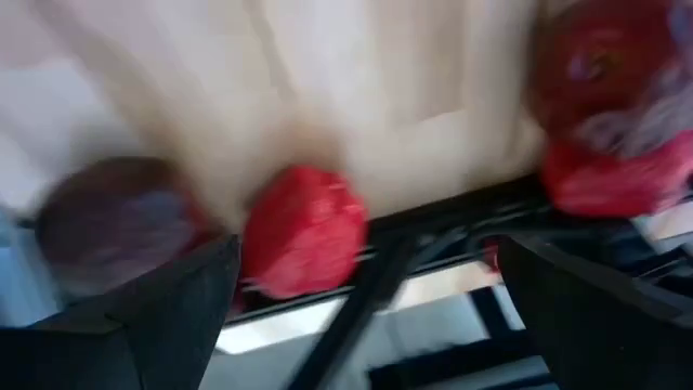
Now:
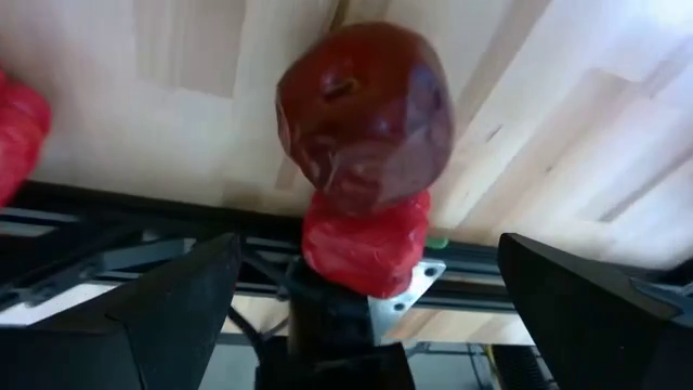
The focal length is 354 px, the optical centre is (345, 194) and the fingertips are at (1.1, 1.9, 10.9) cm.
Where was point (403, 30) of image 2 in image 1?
out of view
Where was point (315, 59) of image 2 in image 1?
[559, 46]
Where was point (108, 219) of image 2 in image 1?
[396, 237]
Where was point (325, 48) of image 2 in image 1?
[569, 33]
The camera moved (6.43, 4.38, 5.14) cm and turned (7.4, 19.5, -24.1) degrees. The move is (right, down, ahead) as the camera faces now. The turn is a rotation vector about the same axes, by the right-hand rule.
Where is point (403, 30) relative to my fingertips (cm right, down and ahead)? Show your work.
In image 1: out of view, so can't triangulate
Depth ≈ 13.2 cm
Right of the camera = (x - centre x) * depth / focal length = (403 - 345) * 13.2 / 354 = 2.2 cm
Down from the camera = (y - centre y) * depth / focal length = (30 - 194) * 13.2 / 354 = -6.1 cm
Offset = (right, down, depth) - fingertips = (2.2, -6.1, 13.2) - (1.1, 1.9, 10.9) = (1.1, -8.0, 2.3) cm
Is that point where the fingertips would close? no
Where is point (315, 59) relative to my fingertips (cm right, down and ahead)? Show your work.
In image 1: (559, 46)
Lens distortion: small
Without the rotation = (559, 46) rotated by (-7.4, -19.5, 24.1) degrees = (442, 173)
Parallax in x = 442 - 315 = 127 px
Pixels from centre = 442 - 345 = 97 px
Depth = (focal length * move right - pixels from centre * move ahead) / parallax = (354 * 6.43 - 97 * 5.14) / 127 = (2276.22 - 498.58) / 127 = 1777.64 / 127 = 14.0 cm
Right of the camera = (x - centre x) * depth / focal length = (315 - 345) * 14.0 / 354 = -1.2 cm
Down from the camera = (y - centre y) * depth / focal length = (59 - 194) * 14.0 / 354 = -5.3 cm
Offset = (right, down, depth) - fingertips = (-1.2, -5.3, 14.0) - (1.1, 1.9, 10.9) = (-2.3, -7.2, 3.1) cm
Is that point where the fingertips would close? no
